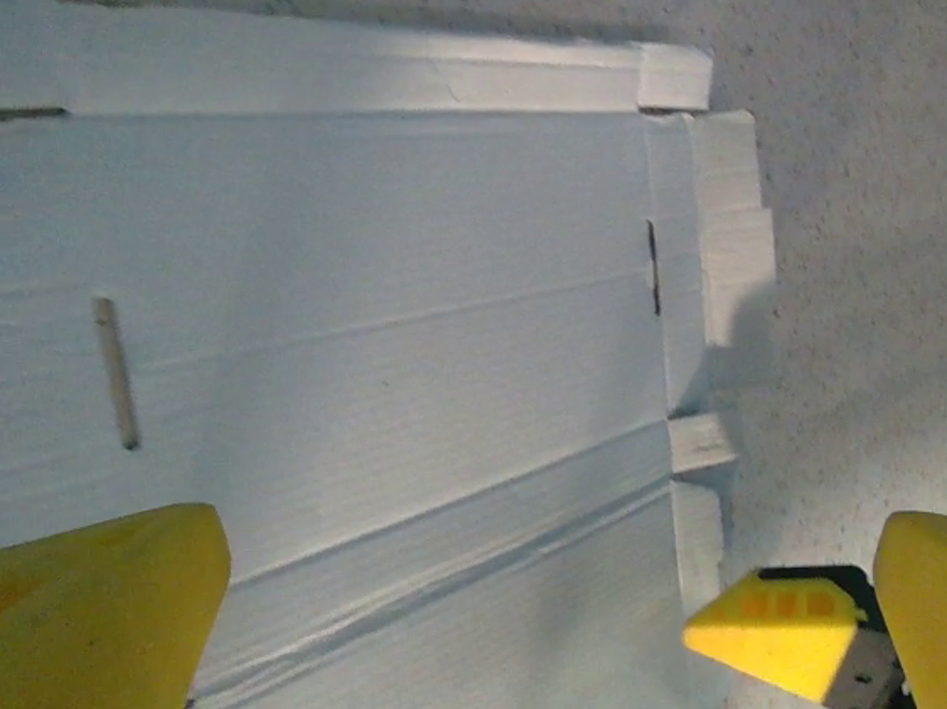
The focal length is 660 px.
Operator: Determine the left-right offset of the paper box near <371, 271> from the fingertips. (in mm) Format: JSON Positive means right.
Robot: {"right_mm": -56}
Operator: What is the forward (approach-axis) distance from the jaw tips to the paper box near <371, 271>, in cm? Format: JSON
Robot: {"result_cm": 12.0}
